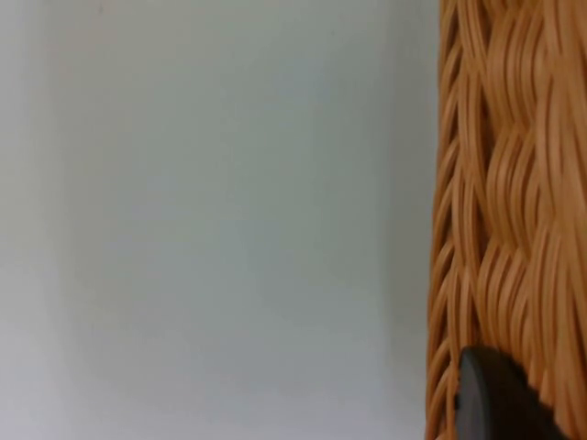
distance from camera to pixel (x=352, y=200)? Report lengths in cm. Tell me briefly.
The range from the camera to pixel (x=352, y=200) is 33.9 cm.

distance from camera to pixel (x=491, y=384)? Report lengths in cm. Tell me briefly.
The range from the camera to pixel (x=491, y=384) is 12.1 cm.

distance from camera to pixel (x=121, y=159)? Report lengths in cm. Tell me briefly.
The range from the camera to pixel (x=121, y=159) is 29.5 cm.

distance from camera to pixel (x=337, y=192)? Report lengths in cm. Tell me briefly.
The range from the camera to pixel (x=337, y=192) is 33.6 cm.

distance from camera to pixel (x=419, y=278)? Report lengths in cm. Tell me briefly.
The range from the camera to pixel (x=419, y=278) is 35.1 cm.

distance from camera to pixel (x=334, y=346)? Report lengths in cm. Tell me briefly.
The range from the camera to pixel (x=334, y=346) is 32.9 cm.

